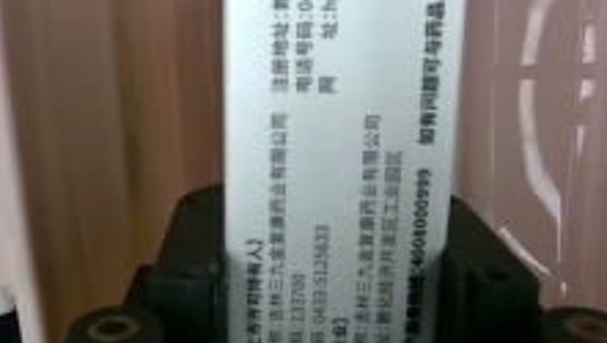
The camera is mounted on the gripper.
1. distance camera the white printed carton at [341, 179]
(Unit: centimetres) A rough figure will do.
7 centimetres, roughly.
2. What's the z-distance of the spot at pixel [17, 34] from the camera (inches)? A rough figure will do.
Around 3 inches.
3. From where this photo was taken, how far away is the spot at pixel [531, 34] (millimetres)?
Its depth is about 201 millimetres.
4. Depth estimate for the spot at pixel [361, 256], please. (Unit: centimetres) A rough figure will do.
The camera is 7 centimetres from the spot at pixel [361, 256].
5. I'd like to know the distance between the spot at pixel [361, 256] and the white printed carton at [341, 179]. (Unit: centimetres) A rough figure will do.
1 centimetre or so.
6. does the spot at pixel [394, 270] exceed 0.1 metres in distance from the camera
no
